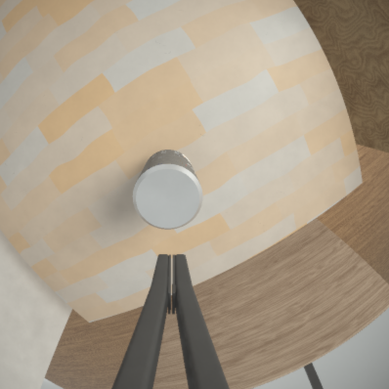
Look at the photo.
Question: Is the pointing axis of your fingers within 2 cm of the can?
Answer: Yes.

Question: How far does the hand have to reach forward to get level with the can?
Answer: Around 10.8 cm.

